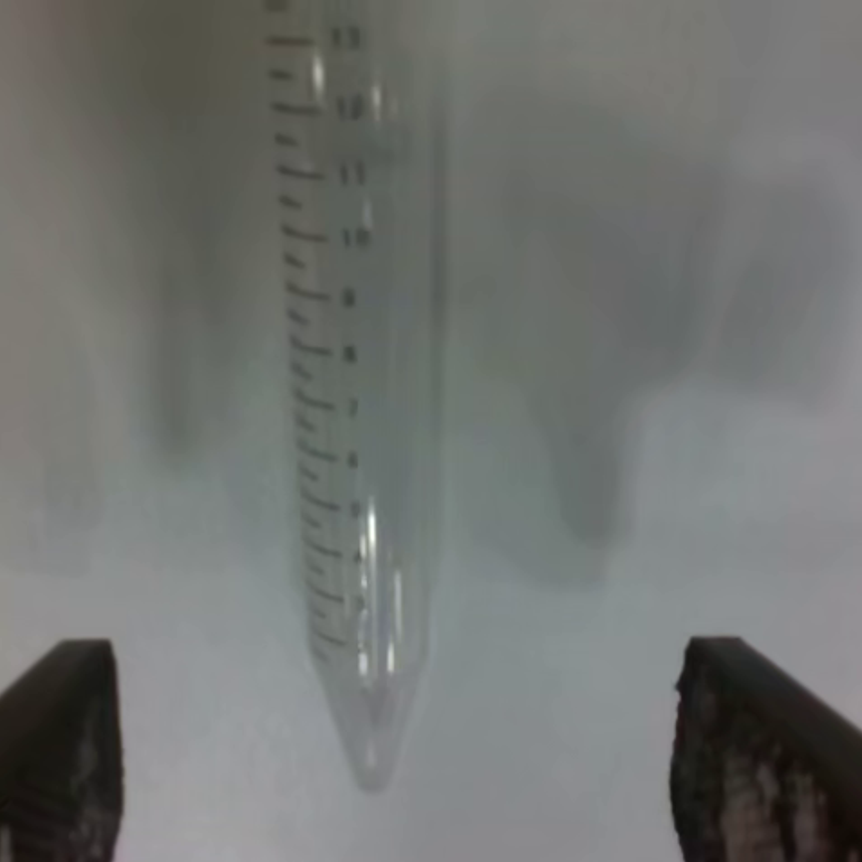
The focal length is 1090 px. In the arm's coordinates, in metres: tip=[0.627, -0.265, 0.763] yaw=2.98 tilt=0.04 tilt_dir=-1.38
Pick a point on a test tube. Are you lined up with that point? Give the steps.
Test tube: at (362, 416)
Where the gripper would land: (389, 556)
Offset right in the picture: about -0.004 m
Offset up in the picture: about 0.022 m
Picture right, in the arm's axes = (cos(yaw), sin(yaw)) = (cos(2.98), sin(2.98)) = (-0.987, 0.161)
Picture up, in the arm's axes = (-sin(yaw), cos(yaw)) = (-0.161, -0.987)
Move = offset right * picture right + offset up * picture up = -0.004 * (-0.987, 0.161) + 0.022 * (-0.161, -0.987) = (0.000, -0.022) m
Target = tip + move = (0.627, -0.265) + (0.000, -0.022) = (0.627, -0.287) m
Distance to move = sqrt(0.000^2 + (-0.022)^2) = 0.022 m
Lined up (within 0.02 m)? 0.022 >= 0.02, so no
